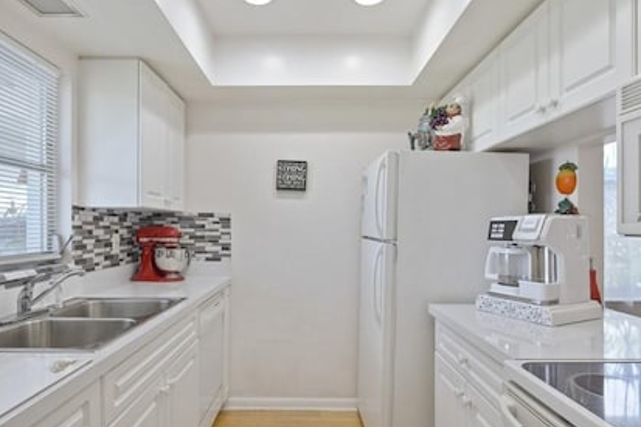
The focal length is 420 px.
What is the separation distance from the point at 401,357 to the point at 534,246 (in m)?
0.86

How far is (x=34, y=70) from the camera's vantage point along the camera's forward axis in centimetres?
203

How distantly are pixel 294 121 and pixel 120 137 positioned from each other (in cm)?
129

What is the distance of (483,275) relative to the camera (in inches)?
87.2

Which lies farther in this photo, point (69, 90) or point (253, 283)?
point (253, 283)

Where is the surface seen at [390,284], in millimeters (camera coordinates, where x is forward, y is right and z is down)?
(2197, 356, 373)

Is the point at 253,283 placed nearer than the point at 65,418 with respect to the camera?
No

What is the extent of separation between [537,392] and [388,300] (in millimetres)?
1113

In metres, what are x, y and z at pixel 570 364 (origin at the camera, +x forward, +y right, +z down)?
(1.23, 0.72, 0.44)

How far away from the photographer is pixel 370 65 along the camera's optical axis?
2.87 m

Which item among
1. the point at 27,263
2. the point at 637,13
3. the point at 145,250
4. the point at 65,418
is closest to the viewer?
the point at 65,418

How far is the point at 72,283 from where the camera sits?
84.3 inches

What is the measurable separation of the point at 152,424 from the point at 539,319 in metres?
1.54

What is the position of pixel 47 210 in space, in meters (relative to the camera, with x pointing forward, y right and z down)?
(2.13, -1.40, -0.01)

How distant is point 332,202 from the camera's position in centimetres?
318

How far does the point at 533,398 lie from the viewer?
3.77 ft

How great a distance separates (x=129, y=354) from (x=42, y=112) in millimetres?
1462

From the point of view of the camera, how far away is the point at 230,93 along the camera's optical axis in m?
2.98

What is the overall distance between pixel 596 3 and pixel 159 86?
221 centimetres

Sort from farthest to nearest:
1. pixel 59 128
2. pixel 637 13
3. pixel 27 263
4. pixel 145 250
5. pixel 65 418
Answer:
1. pixel 145 250
2. pixel 59 128
3. pixel 27 263
4. pixel 637 13
5. pixel 65 418

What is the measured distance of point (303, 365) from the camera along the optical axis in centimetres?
311

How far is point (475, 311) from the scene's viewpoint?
77.6 inches

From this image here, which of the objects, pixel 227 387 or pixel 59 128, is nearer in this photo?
pixel 59 128
